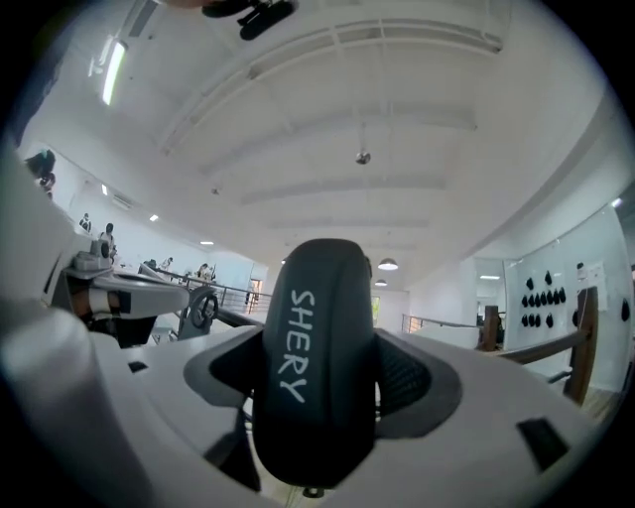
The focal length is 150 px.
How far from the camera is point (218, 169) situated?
2.98 meters

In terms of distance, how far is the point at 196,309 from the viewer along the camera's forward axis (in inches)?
19.64

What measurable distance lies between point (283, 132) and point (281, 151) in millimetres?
404

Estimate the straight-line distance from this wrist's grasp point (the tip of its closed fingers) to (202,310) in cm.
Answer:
70.4

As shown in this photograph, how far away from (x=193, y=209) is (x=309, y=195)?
3.33m

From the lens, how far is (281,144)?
7.767 feet

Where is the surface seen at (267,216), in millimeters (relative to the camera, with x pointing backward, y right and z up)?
(-4984, -1851, 1327)

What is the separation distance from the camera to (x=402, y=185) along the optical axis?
2.86 metres

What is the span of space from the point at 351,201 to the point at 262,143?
249.7 centimetres

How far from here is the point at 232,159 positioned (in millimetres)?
2724

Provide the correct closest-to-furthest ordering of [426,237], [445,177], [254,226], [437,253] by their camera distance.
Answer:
[445,177] < [437,253] < [426,237] < [254,226]

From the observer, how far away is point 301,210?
4493mm

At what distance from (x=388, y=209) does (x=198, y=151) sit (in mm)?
4881

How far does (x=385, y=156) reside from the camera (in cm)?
232.2

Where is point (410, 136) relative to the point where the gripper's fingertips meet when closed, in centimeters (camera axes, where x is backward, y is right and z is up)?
(-170.8, 146.6, 196.7)

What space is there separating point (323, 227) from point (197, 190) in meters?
4.04

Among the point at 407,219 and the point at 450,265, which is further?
the point at 407,219

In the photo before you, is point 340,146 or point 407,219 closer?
point 340,146

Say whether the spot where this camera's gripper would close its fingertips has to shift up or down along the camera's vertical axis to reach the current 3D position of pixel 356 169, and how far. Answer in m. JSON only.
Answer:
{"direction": "up", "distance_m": 1.816}

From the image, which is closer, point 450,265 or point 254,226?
point 450,265

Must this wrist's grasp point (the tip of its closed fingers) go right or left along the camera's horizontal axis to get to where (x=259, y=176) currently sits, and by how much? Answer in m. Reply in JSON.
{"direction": "left", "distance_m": 1.484}

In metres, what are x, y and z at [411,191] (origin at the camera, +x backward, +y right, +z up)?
(-2.948, 2.081, 1.430)

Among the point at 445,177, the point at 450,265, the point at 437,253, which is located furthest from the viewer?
the point at 437,253

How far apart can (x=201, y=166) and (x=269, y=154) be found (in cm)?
199.3

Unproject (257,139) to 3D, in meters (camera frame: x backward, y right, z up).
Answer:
(-2.279, -1.181, 2.176)

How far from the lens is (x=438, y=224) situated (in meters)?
3.29

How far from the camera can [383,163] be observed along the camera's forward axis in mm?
2487
